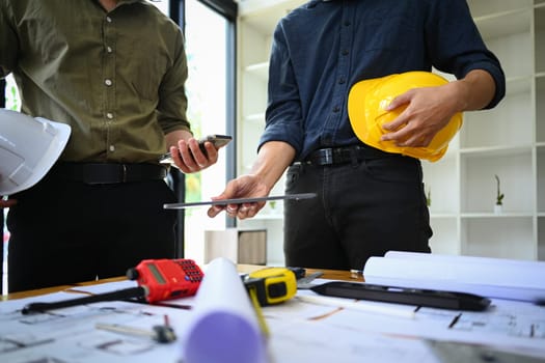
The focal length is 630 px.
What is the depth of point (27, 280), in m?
1.276
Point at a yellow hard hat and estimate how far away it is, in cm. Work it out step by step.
Pixel: (377, 114)
Opposite edges: (349, 93), (453, 136)
Apparent size = √((453 − 349)² + (136 − 93)²) = 113 px
Real size ≈ 22.4 cm
Depth = focal length × real size / apparent size = 630 × 22.4 / 113 = 124.9 cm
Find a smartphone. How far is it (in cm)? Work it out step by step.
Pixel: (201, 141)
Opposite edges: (159, 161), (230, 136)
Apparent size = √((230 − 159)² + (161 − 136)²) = 75 px
Real size ≈ 15.2 cm
Depth = focal length × real size / apparent size = 630 × 15.2 / 75 = 127.7 cm
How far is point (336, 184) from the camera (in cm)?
130.0
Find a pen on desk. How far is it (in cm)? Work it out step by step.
Pixel: (356, 306)
Opposite edges: (296, 297), (413, 314)
Apparent size = √((413 − 296)² + (314 − 297)²) = 118 px
Real size ≈ 16.7 cm
Depth = focal length × real size / apparent size = 630 × 16.7 / 118 = 89.2 cm
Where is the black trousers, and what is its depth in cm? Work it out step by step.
Pixel: (87, 231)
Opposite edges: (8, 248), (174, 213)
Apparent size = √((174 − 8)² + (248 − 213)²) = 170 px
Real size ≈ 35.9 cm
Depth = focal length × real size / apparent size = 630 × 35.9 / 170 = 133.0 cm
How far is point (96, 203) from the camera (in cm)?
132.5
